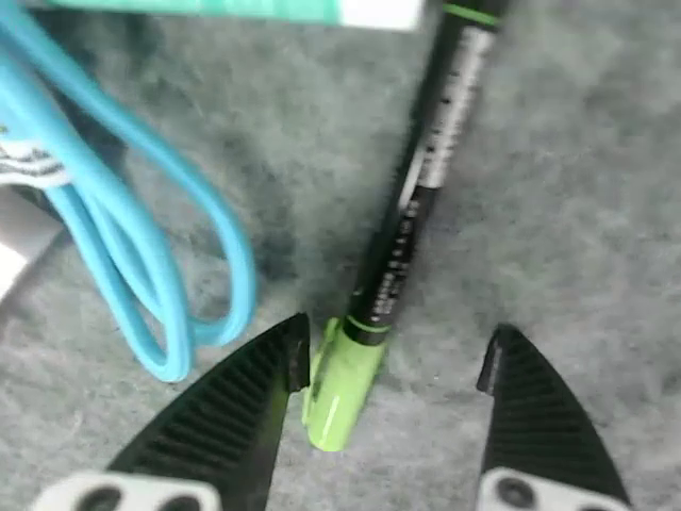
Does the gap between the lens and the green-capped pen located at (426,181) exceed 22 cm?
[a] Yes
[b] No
b

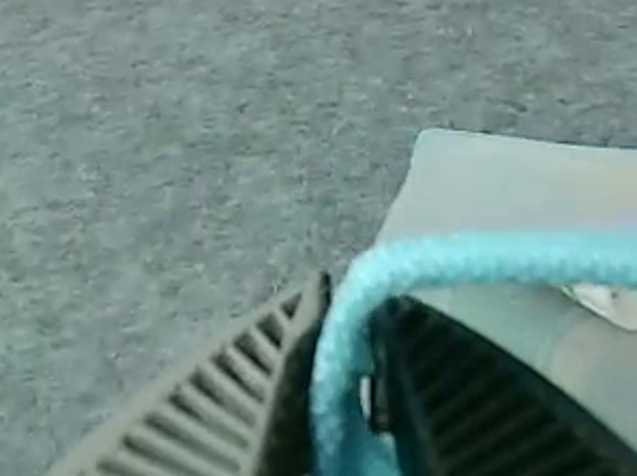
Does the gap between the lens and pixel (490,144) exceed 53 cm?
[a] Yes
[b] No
b

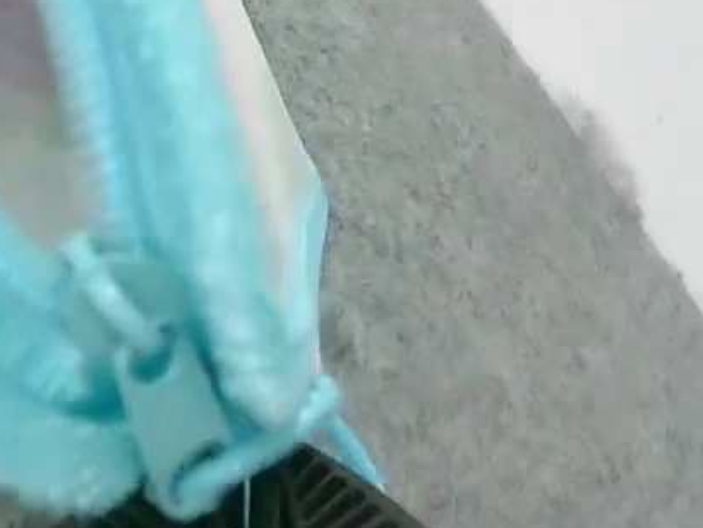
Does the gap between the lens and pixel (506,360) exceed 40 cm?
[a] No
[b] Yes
a

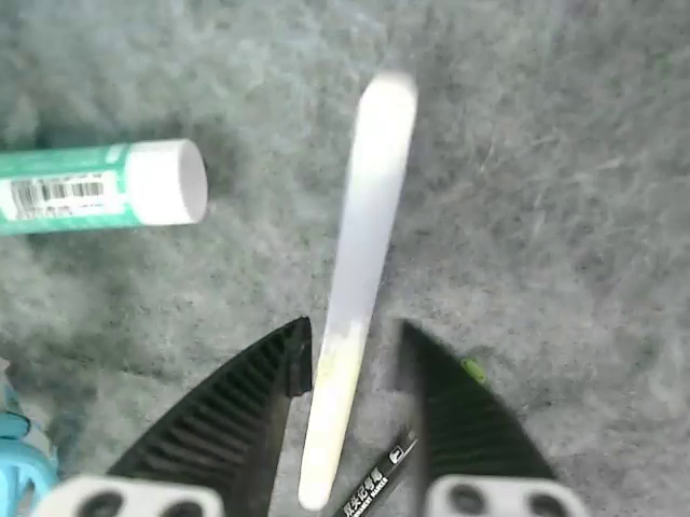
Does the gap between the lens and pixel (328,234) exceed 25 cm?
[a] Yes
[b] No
b

